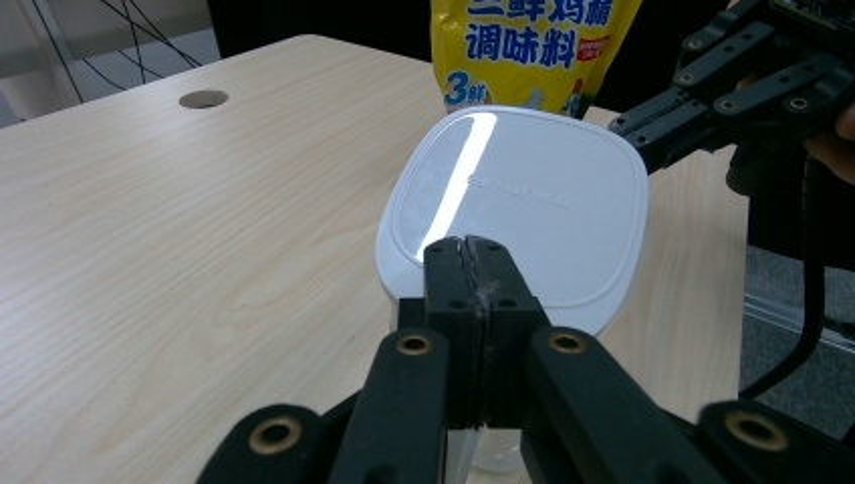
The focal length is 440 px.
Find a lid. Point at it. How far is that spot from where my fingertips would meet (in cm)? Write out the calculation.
Where the fingertips would meet: at (464, 271), depth ≈ 11.4 cm
Lid: at (521, 176), depth ≈ 14.0 cm
Ahead = object depth - fingertip depth = 14.0 - 11.4 = 2.6 cm
Right of the fingertips ≈ 2.0 cm
Down from the fingertips ≈ -2.8 cm
Distance = √(ahead² + right² + down²) = √(2.6² + 2.0² + (-2.8)²) = 4.3 cm
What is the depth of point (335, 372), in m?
0.23
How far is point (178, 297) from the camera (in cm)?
25.4
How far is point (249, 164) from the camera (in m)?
0.37
